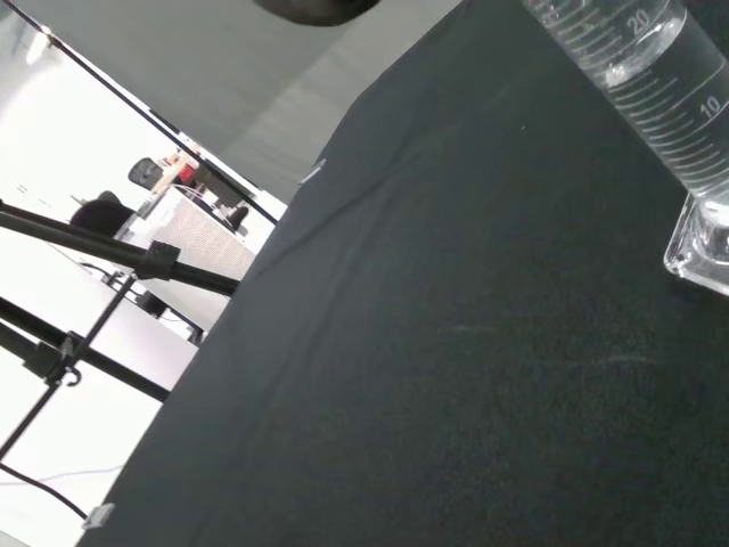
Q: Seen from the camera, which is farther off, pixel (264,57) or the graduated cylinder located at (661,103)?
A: Farther: pixel (264,57)
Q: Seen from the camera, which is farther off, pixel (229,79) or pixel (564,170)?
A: Farther: pixel (229,79)
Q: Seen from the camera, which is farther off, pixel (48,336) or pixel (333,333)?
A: Farther: pixel (48,336)
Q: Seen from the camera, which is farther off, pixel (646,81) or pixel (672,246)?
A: Farther: pixel (672,246)
